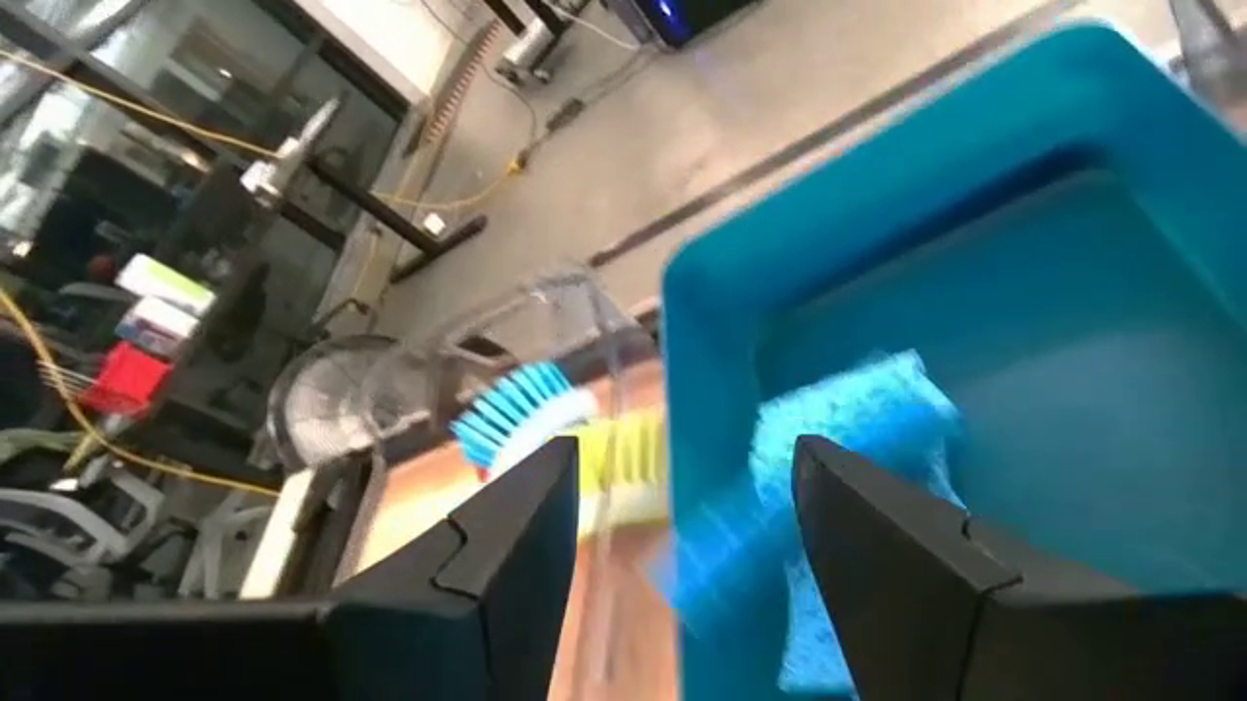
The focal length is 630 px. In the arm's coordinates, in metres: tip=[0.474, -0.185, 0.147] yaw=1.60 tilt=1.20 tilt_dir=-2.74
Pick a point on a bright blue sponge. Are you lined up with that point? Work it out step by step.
Bright blue sponge: pixel (856, 413)
Where the gripper would land if it went straight down: (1006, 639)
Gap right in the image: about -0.012 m
Gap up in the image: about 0.069 m
Image right, in the arm's axes = (cos(yaw), sin(yaw)) = (cos(1.60), sin(1.60)) = (-0.029, 1.000)
Image up, in the arm's axes = (-sin(yaw), cos(yaw)) = (-1.000, -0.029)
Move = gap right * image right + gap up * image up = -0.012 * (-0.029, 1.000) + 0.069 * (-1.000, -0.029) = (-0.069, -0.014) m
Goal = tip + move = (0.474, -0.185) + (-0.069, -0.014) = (0.405, -0.199) m
Length of the move = sqrt((-0.069)^2 + (-0.014)^2) = 0.070 m
Lined up (within 0.02 m)? 0.070 >= 0.02, so no
